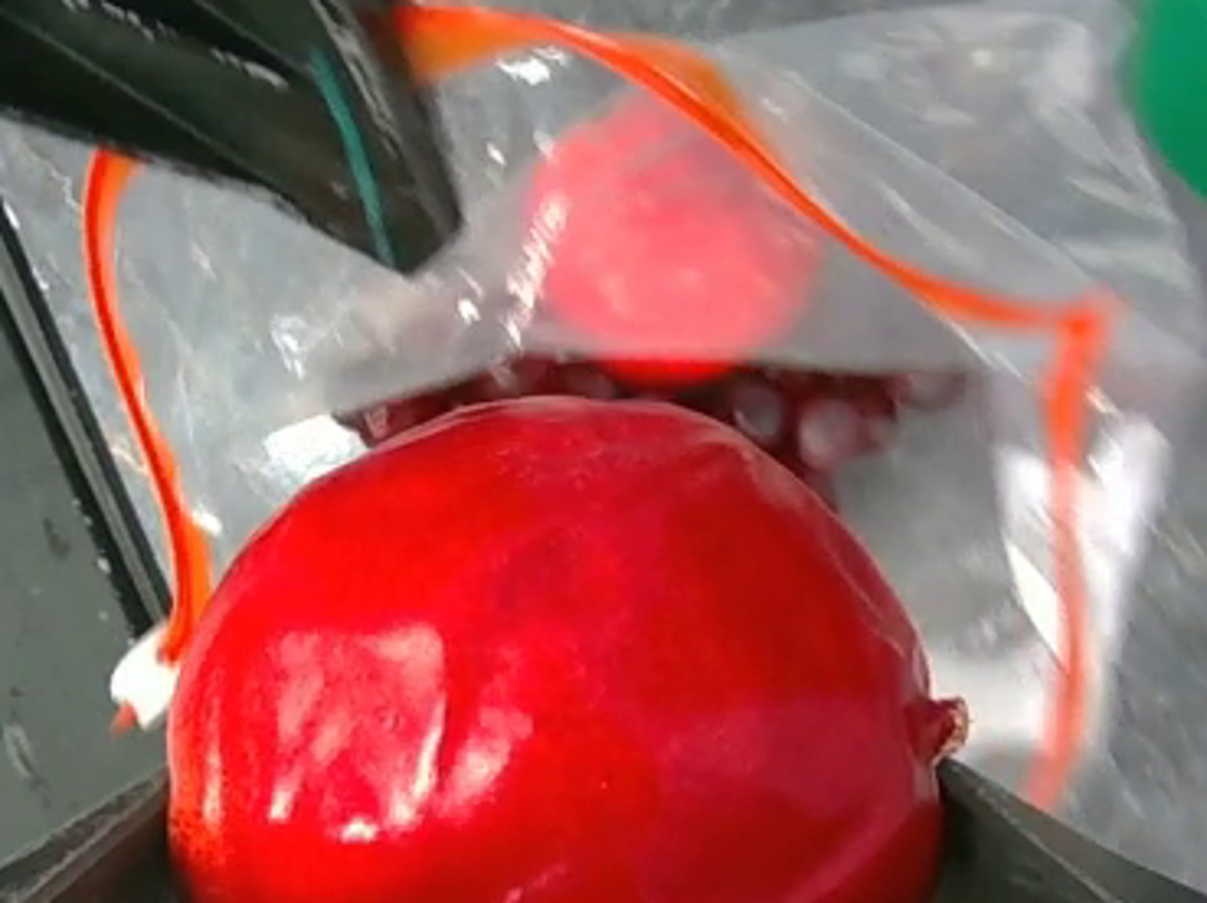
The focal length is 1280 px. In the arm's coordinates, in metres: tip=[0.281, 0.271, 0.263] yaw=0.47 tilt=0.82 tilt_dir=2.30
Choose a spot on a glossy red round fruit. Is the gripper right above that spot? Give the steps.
Glossy red round fruit: pixel (560, 737)
Spot straight below the gripper: (562, 790)
Offset right in the picture ≈ 0.013 m
Offset up in the picture ≈ 0.015 m
Picture right, in the arm's axes = (cos(yaw), sin(yaw)) = (cos(0.47), sin(0.47)) = (0.892, 0.453)
Picture up, in the arm's axes = (-sin(yaw), cos(yaw)) = (-0.453, 0.892)
Move = offset right * picture right + offset up * picture up = 0.013 * (0.892, 0.453) + 0.015 * (-0.453, 0.892) = (0.005, 0.019) m
Target = tip + move = (0.281, 0.271) + (0.005, 0.019) = (0.286, 0.290) m
Distance to move = sqrt(0.005^2 + 0.019^2) = 0.01965 m
Lined up (within 0.02 m)? 0.01965 < 0.02, so yes
